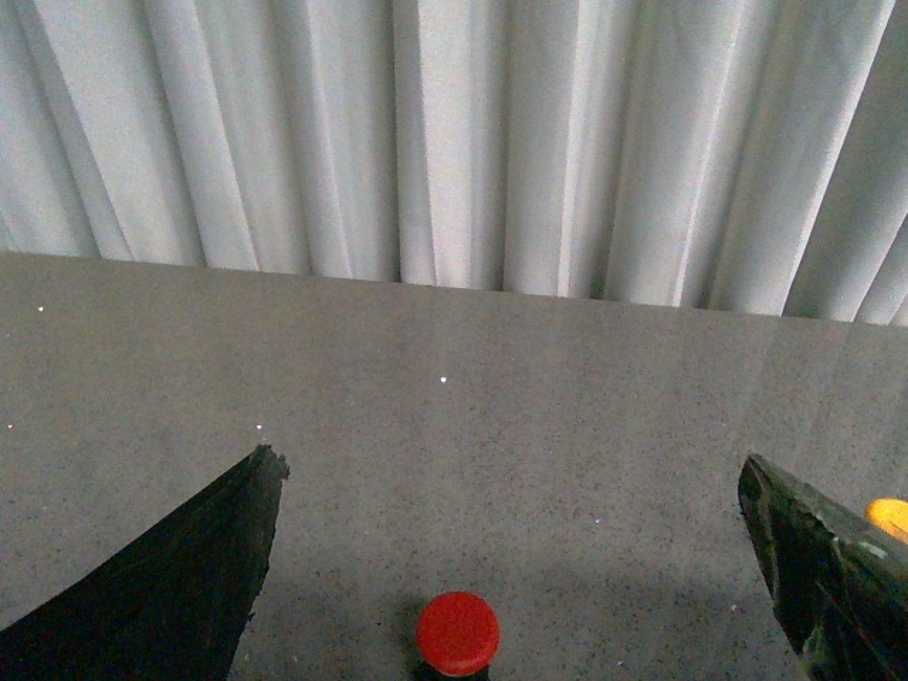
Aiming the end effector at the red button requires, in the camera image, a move down.
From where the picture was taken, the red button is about 25.6 cm away.
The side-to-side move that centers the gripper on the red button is 0.6 cm left.
